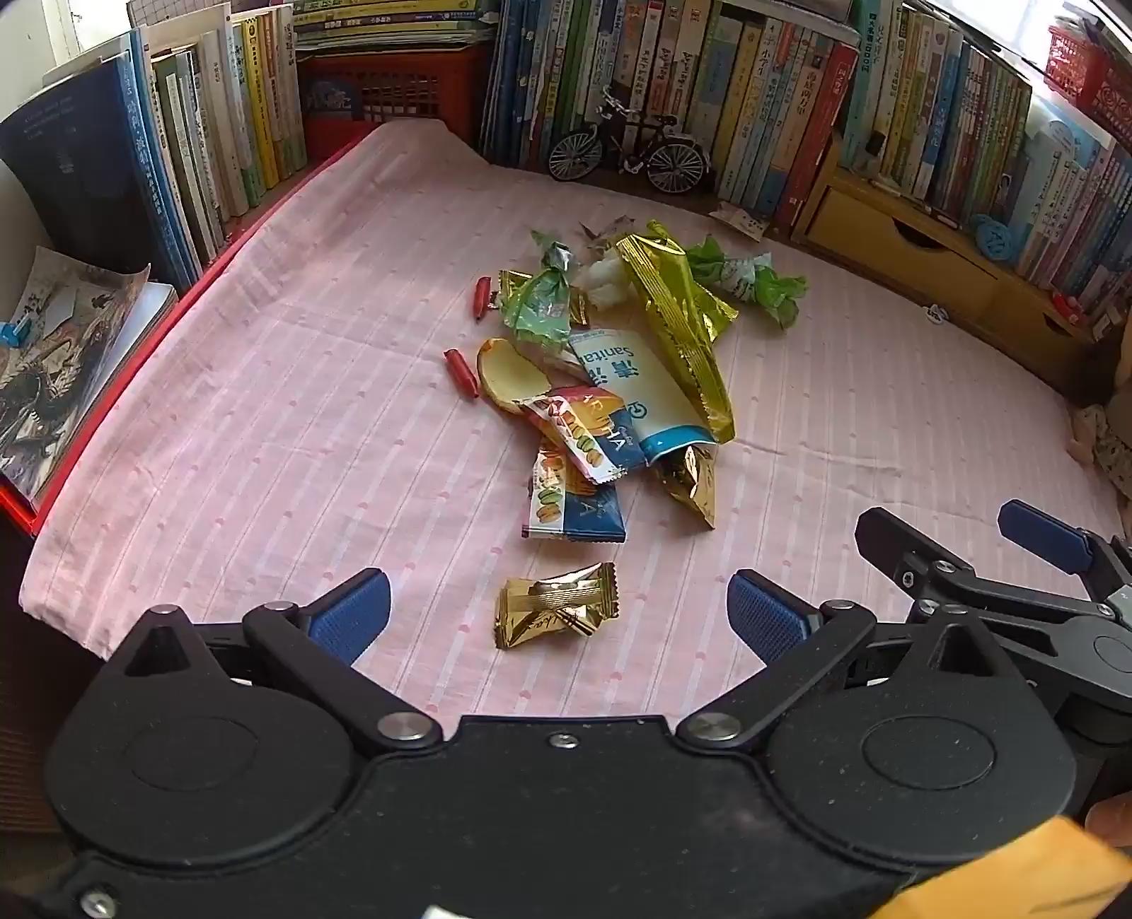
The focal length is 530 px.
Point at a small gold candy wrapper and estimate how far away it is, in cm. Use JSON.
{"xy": [556, 611], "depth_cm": 26.3}
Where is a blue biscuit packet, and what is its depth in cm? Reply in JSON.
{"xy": [577, 502], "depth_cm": 29.4}
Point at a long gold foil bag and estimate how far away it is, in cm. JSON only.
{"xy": [678, 331], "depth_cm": 28.9}
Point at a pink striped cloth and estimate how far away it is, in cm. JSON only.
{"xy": [247, 439], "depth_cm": 31.8}
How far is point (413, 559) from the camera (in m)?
0.292
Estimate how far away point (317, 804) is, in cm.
4.4
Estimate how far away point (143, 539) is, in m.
0.270
